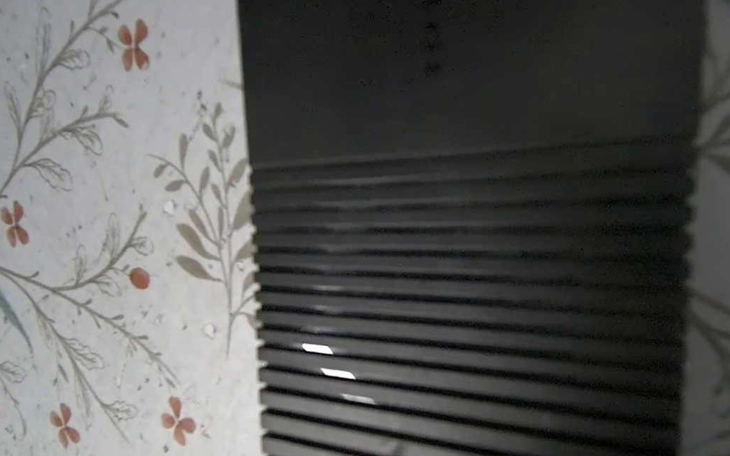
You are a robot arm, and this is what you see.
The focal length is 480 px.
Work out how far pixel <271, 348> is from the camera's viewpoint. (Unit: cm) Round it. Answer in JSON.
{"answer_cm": 8}
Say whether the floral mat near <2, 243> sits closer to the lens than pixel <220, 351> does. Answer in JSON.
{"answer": false}
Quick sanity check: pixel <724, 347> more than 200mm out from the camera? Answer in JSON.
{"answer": false}
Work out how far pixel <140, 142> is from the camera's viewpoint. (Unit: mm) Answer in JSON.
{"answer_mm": 137}
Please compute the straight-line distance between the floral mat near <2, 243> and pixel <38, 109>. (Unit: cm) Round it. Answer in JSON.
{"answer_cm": 5}
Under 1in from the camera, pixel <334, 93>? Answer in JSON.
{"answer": false}
